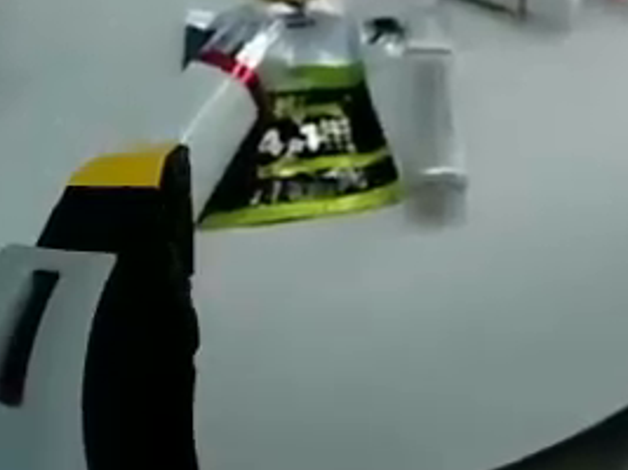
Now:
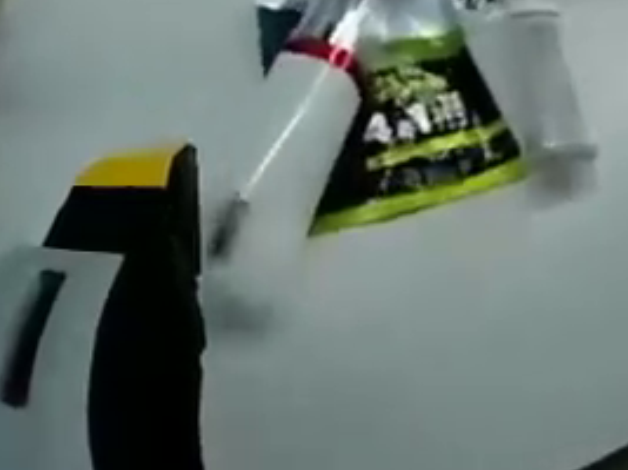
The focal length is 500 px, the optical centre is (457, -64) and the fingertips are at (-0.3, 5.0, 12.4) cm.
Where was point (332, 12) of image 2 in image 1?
[244, 34]
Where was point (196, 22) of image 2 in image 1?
[136, 37]
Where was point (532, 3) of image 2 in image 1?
[429, 42]
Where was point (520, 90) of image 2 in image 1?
[406, 121]
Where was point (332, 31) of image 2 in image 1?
[240, 50]
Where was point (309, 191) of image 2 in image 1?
[200, 191]
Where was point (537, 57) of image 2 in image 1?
[425, 92]
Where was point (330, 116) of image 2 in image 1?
[226, 126]
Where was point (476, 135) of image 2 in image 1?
[359, 158]
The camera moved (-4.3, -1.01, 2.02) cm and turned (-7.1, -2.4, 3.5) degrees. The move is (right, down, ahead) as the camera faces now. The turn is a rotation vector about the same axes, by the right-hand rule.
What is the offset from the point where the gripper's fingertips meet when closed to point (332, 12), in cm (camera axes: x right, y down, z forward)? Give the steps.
In image 1: (244, 34)
Lens distortion: too large to triangulate
Estimated depth ≈ 25.3 cm
Right of the camera ≈ -6.5 cm
Down from the camera ≈ 4.0 cm
From the fingertips = (right, down, depth) - fingertips = (-6.5, 4.0, 25.3) - (-0.3, 5.0, 12.4) = (-6.2, -1.0, 12.9) cm
Would the fingertips close on that exact spot? no
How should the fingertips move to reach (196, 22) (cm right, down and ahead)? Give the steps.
In image 1: (136, 37)
Lens distortion: too large to triangulate
Estimated depth ≈ 28.7 cm
Right of the camera ≈ -16.8 cm
Down from the camera ≈ 5.6 cm
From the fingertips = (right, down, depth) - fingertips = (-16.8, 5.6, 28.7) - (-0.3, 5.0, 12.4) = (-16.5, 0.6, 16.3) cm
Would the fingertips close on that exact spot? no
